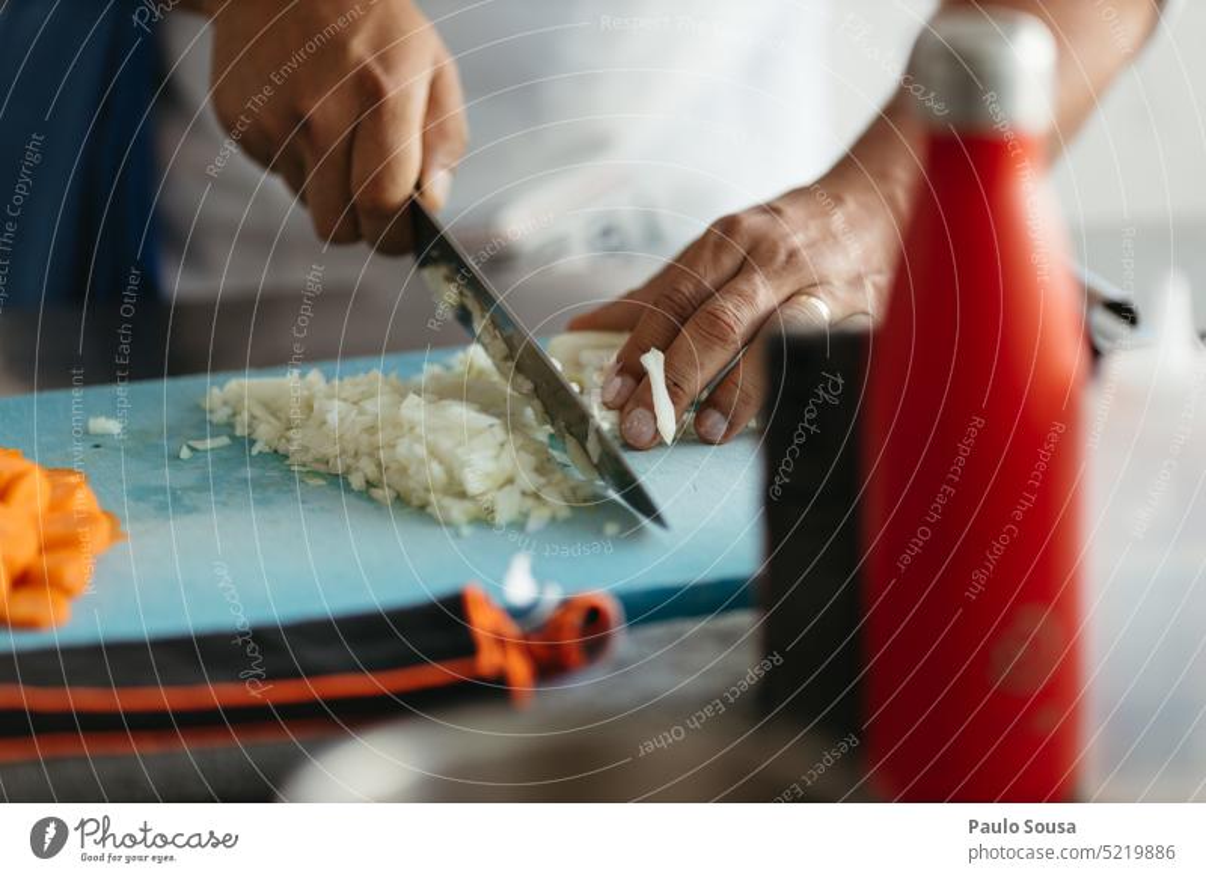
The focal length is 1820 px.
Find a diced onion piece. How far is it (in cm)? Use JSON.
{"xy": [661, 394], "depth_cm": 80.5}
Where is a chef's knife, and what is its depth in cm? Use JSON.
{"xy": [522, 356], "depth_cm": 82.5}
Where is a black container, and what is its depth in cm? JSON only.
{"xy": [813, 526], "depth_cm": 69.5}
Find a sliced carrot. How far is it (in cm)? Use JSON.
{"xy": [77, 531], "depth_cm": 75.8}
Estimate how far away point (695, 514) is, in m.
0.78
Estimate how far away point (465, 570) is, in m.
0.76
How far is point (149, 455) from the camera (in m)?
0.83
